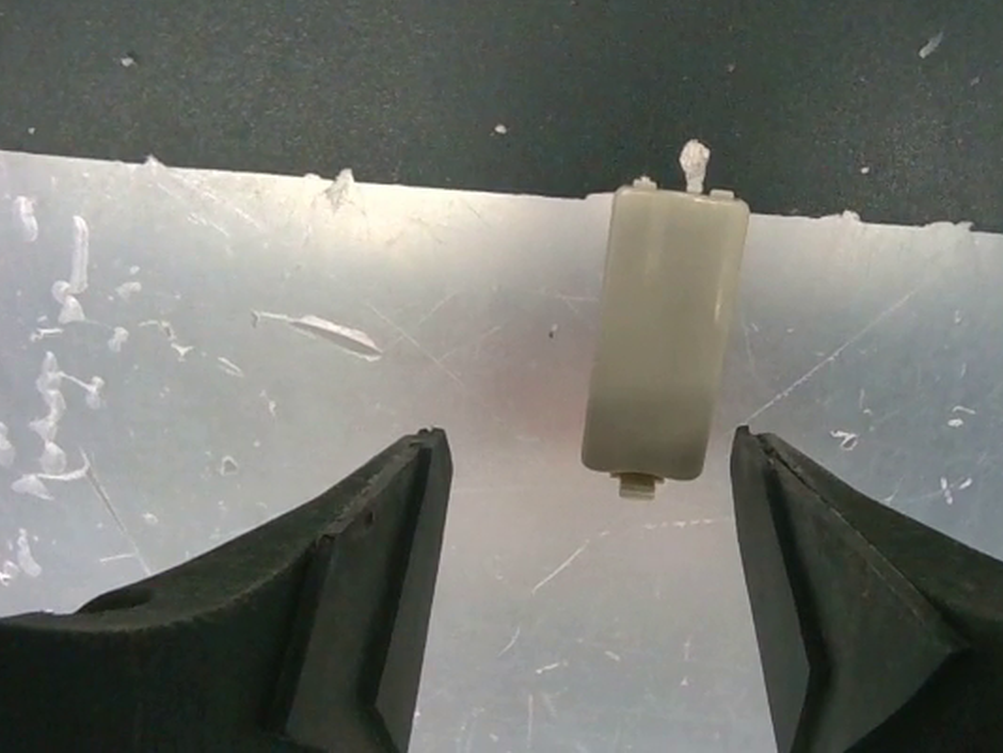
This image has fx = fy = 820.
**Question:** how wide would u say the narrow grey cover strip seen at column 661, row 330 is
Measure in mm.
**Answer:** 24 mm

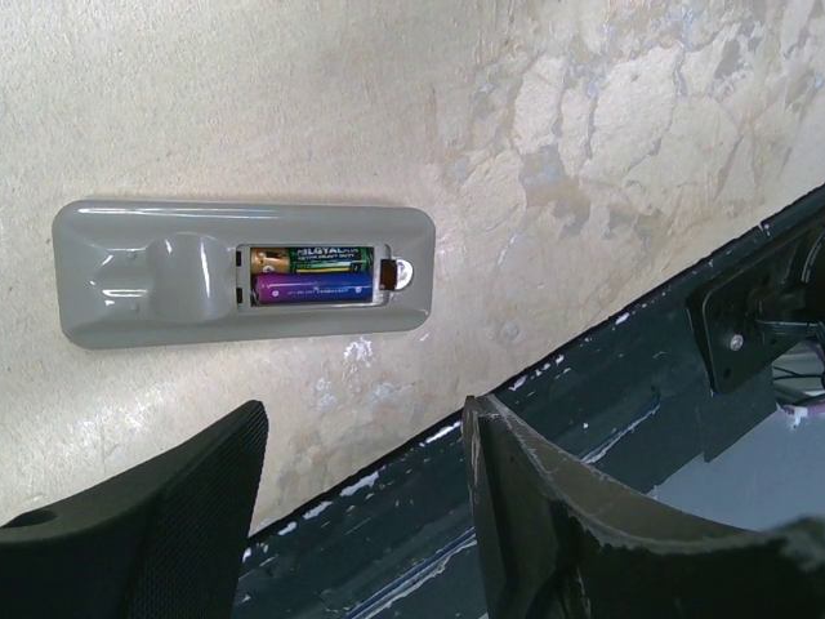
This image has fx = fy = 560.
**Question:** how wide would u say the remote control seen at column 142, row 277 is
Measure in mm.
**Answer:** 47 mm

